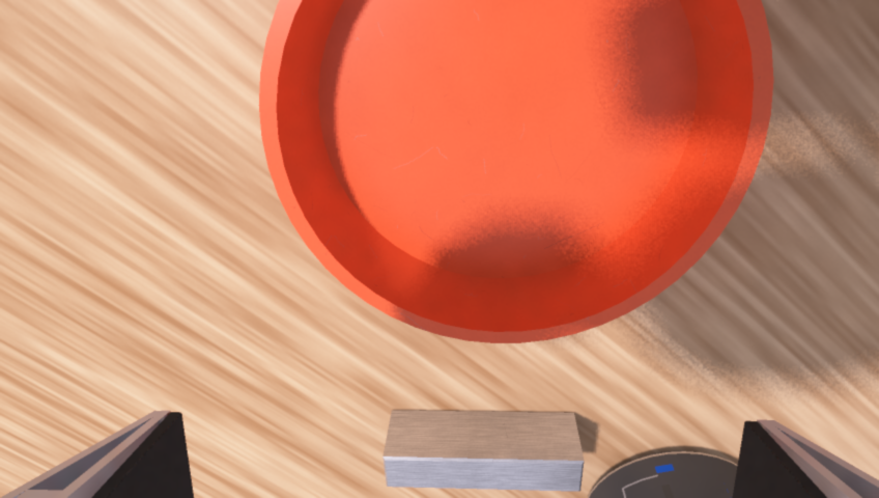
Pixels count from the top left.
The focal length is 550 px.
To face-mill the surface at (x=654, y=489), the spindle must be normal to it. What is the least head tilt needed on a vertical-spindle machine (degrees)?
about 90°
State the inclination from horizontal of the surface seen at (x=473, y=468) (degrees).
about 0°
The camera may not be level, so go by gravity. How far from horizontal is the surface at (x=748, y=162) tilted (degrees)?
about 0°
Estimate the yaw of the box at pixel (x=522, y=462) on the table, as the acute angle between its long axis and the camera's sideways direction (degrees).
about 2°
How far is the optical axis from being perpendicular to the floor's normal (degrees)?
about 62°
